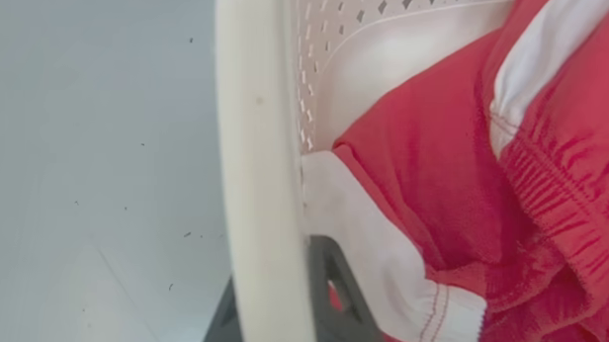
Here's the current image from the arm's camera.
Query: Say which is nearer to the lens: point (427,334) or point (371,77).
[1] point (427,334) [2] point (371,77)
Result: [1] point (427,334)
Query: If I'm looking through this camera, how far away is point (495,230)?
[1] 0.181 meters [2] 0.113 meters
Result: [1] 0.181 meters
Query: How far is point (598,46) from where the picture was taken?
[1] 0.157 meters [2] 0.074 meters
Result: [1] 0.157 meters
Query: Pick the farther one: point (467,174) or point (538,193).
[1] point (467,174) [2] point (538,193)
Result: [1] point (467,174)
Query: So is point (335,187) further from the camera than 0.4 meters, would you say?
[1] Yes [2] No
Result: [2] No
